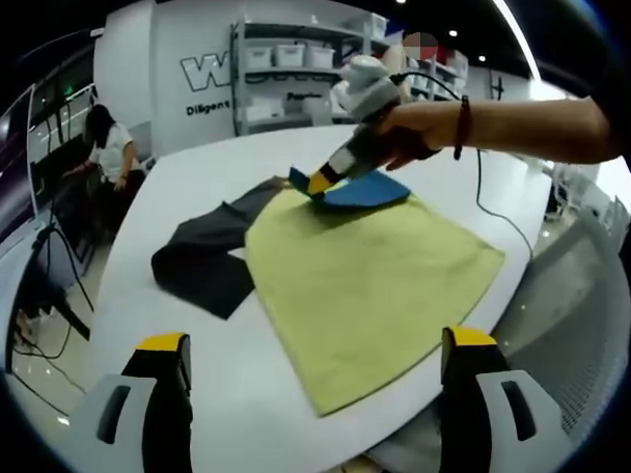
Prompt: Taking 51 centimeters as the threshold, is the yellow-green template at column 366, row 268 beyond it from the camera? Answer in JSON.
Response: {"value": false}

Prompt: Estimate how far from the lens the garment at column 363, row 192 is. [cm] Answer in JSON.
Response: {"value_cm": 43.5}

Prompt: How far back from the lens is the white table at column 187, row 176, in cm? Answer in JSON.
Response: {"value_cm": 56.2}

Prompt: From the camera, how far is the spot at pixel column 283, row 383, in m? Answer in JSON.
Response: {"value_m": 0.160}

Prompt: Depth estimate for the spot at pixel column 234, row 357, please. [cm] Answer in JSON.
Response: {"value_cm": 17.7}

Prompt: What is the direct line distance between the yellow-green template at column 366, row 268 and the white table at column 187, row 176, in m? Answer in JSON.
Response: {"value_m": 0.575}

